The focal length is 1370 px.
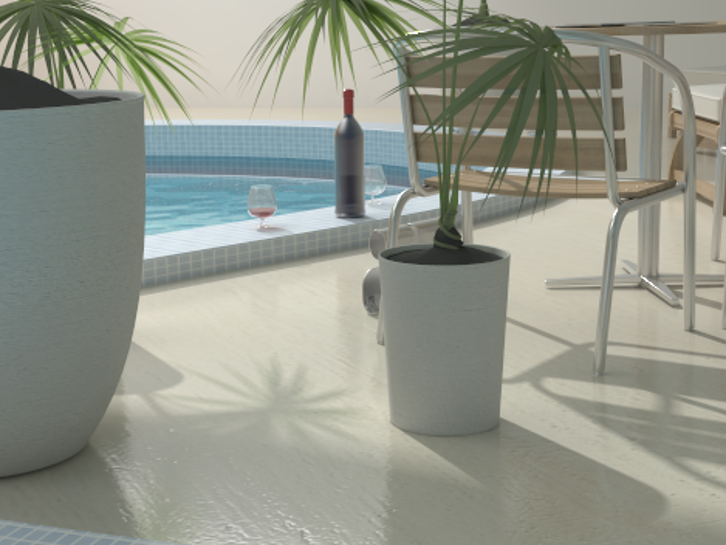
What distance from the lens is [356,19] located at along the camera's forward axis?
2835 millimetres

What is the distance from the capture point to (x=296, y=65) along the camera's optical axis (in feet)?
36.2

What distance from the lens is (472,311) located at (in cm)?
253

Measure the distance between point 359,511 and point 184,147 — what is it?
6.83 meters

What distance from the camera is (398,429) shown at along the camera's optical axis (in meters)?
2.62

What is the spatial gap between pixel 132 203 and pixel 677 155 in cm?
389

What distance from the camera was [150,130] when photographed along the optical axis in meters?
8.85

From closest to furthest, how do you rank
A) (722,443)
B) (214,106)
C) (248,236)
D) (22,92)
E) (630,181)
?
(22,92)
(722,443)
(630,181)
(248,236)
(214,106)

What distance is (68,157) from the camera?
218cm

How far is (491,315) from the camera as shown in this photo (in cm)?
255

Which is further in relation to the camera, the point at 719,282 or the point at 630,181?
the point at 719,282

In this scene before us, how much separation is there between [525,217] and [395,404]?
266 cm

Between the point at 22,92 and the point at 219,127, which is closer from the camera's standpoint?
the point at 22,92

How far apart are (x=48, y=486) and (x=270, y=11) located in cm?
907

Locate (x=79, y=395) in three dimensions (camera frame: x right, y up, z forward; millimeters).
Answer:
(-487, -212, 2331)

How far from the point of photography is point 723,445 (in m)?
2.53

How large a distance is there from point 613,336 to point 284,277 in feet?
3.71

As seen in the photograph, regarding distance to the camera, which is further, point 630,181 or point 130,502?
point 630,181

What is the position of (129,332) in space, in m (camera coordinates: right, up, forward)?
(-0.42, -0.11, 2.43)

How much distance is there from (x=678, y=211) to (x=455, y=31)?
319 cm

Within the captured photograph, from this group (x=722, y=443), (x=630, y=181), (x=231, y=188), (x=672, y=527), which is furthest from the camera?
(x=231, y=188)

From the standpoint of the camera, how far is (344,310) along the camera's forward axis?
12.0ft

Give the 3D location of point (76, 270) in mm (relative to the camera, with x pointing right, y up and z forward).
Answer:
(-472, 4, 2234)
